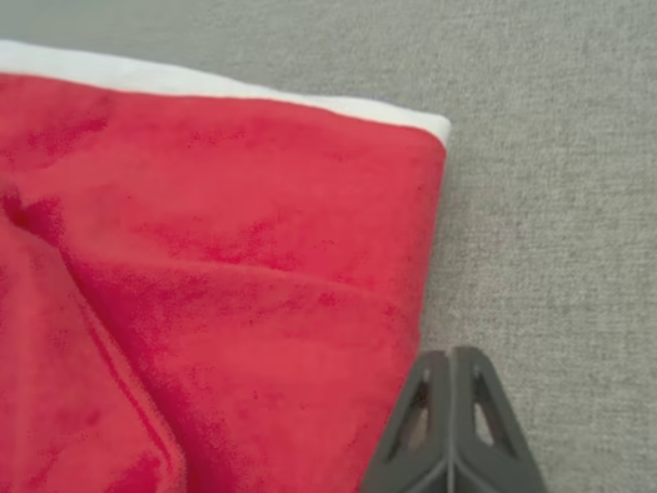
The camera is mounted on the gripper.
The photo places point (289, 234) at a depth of 13.8 cm.
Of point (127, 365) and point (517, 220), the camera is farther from point (517, 220).
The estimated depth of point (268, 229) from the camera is 13.9 cm.
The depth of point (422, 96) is 20.6 cm.
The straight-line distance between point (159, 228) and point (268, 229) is 2.3 cm.
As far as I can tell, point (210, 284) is 13.0 cm from the camera.
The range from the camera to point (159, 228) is 14.1 cm.
